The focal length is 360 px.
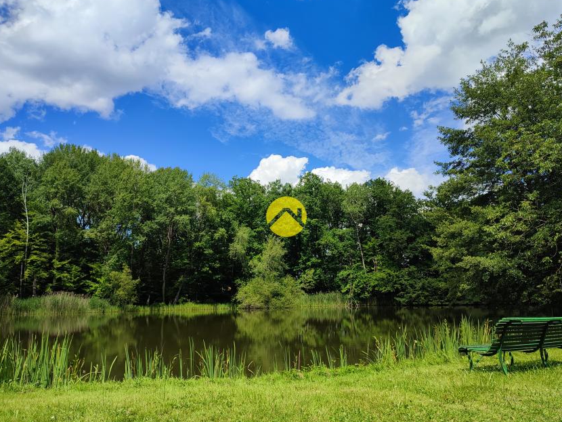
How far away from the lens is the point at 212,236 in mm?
34764

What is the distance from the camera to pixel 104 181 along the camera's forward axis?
110 ft

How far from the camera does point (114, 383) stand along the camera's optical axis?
6648mm

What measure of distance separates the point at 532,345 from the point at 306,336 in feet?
31.9

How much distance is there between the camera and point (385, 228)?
3432 cm

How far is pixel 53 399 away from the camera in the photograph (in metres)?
4.65

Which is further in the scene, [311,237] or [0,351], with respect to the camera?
[311,237]

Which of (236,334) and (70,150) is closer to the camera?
(236,334)

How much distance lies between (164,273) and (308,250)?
14.7 m

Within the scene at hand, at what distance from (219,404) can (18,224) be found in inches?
1261

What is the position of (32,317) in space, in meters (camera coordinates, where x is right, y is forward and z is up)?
(-15.03, 21.91, -6.44)

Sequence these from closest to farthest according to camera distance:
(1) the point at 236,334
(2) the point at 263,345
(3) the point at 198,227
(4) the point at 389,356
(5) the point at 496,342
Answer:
(5) the point at 496,342 < (4) the point at 389,356 < (2) the point at 263,345 < (1) the point at 236,334 < (3) the point at 198,227

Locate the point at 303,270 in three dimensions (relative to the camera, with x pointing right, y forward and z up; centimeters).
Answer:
(241, 3784, -630)

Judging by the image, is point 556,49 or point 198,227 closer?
point 556,49

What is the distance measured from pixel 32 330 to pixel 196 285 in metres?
19.6

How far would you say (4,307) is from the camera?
23336 mm

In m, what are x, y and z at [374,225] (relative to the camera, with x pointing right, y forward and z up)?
(9.53, 36.36, -1.46)

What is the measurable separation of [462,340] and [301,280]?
992 inches

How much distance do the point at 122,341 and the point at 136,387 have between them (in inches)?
317

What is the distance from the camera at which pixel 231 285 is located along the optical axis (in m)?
36.9

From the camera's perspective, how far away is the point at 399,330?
14.5 metres

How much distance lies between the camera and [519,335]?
4.60 m

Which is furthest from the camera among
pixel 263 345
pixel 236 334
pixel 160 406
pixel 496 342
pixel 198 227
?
pixel 198 227
